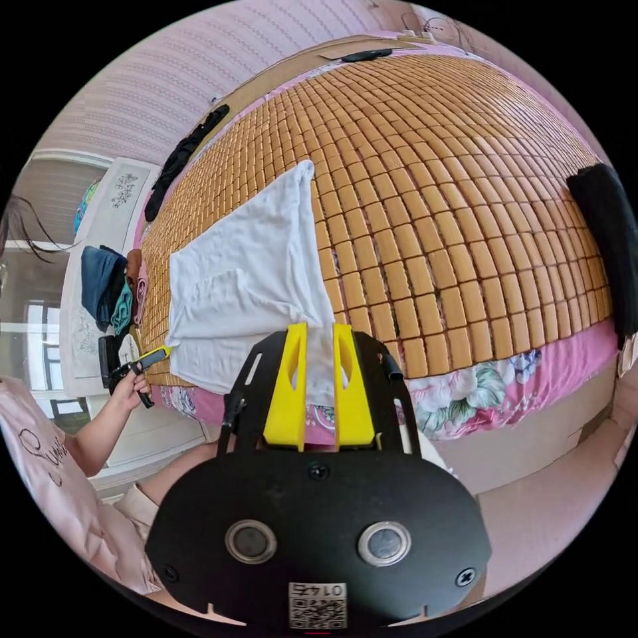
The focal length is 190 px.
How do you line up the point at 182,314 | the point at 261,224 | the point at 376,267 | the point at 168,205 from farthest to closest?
the point at 168,205 → the point at 182,314 → the point at 261,224 → the point at 376,267

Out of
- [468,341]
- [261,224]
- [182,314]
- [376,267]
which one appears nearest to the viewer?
[468,341]

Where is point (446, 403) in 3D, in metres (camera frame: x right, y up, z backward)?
(0.126, -0.075, -0.146)

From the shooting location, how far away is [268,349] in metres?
0.09

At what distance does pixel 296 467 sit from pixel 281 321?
186 millimetres

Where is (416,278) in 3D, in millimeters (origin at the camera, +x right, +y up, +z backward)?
(93, 45, -158)

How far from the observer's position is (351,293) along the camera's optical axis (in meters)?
0.19

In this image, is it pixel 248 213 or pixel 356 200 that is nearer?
pixel 356 200

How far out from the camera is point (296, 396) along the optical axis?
0.238 feet

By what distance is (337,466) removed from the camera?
0.149 feet

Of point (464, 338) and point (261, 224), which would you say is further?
point (261, 224)

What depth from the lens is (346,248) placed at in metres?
0.19

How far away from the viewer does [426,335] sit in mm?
155

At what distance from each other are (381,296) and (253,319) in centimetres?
16.6

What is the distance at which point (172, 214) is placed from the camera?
0.47 m

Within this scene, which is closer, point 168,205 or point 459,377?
point 459,377

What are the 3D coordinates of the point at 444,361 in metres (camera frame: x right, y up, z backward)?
(0.117, -0.032, -0.146)

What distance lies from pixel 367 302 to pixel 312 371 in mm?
96

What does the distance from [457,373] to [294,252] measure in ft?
0.71

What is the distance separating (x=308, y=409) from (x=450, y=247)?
23.4 cm

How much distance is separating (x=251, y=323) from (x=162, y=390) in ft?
1.66

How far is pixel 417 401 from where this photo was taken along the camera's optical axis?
15.8 centimetres

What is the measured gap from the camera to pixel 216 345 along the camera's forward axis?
0.29 meters
